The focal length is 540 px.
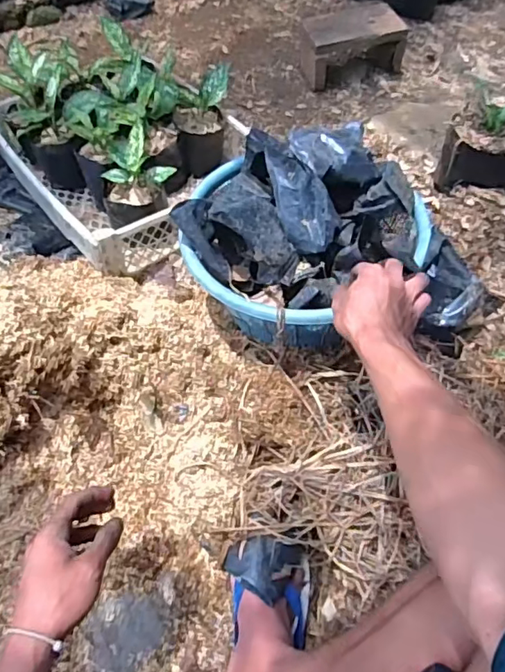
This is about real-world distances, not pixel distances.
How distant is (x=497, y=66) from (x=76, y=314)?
52.38 inches

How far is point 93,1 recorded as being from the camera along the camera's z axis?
4.805 feet

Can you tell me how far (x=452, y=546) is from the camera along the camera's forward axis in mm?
370

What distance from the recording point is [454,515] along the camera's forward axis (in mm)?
375

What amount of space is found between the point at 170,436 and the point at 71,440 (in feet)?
0.443

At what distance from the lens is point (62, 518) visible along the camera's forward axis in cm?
53.3

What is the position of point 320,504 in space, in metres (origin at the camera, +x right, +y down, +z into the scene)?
(0.086, 0.212, 0.700)

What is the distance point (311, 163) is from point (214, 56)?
2.784ft

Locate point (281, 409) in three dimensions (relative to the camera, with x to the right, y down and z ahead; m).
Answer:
(0.041, 0.102, 0.777)

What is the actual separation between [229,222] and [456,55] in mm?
1147

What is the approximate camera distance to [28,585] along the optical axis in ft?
1.601

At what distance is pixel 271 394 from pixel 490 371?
303 millimetres

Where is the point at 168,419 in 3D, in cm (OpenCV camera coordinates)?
(-12.1, 11.9, 79.3)

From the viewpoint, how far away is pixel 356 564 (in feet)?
2.245

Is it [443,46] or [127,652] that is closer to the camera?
[127,652]

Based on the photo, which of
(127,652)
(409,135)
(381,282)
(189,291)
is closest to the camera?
(381,282)

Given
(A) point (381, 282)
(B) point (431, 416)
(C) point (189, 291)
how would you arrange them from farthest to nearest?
(C) point (189, 291) > (A) point (381, 282) > (B) point (431, 416)

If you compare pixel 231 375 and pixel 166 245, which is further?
pixel 166 245

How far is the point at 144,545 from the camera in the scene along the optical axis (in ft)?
2.398

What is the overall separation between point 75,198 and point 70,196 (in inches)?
0.92

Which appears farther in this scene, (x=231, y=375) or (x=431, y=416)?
(x=231, y=375)

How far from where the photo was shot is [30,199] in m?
1.055

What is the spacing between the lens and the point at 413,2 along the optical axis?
1.484m
